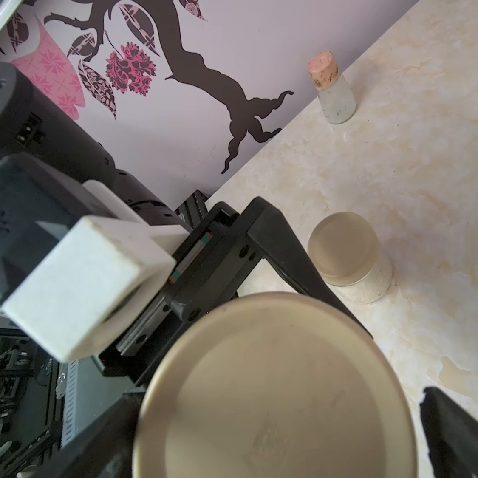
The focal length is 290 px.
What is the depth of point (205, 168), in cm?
71.6
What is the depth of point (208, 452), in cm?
8.8
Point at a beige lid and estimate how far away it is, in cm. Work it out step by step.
Position in the image: (276, 417)
Endpoints: (144, 401), (405, 401)
Size in pixels = 405 - 144 = 261 px
Physical size ≈ 7.9 cm
Depth = focal length · physical size / size in pixels = 290 · 7.9 / 261 = 8.8 cm
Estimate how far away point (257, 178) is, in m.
0.64
